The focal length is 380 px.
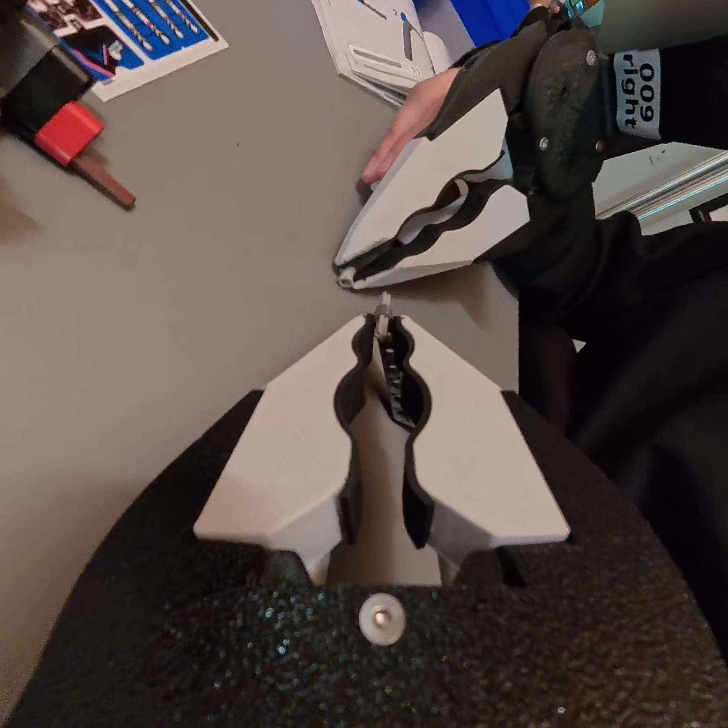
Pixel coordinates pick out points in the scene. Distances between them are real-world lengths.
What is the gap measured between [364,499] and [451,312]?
14.5 centimetres

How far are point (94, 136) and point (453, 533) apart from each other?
0.135 m

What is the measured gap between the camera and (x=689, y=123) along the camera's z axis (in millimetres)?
148

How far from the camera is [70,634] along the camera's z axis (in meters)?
0.055

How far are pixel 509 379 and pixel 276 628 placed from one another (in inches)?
10.56

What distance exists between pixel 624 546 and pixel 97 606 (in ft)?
0.269

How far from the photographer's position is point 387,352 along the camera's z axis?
144 millimetres

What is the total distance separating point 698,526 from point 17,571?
0.324 metres

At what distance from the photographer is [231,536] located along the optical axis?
0.215ft

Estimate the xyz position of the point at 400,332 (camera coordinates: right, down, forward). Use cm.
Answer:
(1.3, -1.0, 12.2)

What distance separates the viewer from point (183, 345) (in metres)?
0.120

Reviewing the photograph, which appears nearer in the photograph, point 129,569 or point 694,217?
point 129,569

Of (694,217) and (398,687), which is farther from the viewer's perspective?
(694,217)

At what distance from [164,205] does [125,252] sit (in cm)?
2.4

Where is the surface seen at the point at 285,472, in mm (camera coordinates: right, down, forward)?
(-15, 22, 76)

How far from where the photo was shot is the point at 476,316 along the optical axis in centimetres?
27.5

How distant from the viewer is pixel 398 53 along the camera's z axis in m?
0.269

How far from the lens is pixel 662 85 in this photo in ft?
0.498

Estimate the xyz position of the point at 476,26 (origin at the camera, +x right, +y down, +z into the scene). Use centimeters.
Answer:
(18.9, -56.0, 60.9)

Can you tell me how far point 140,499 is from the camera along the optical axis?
73mm
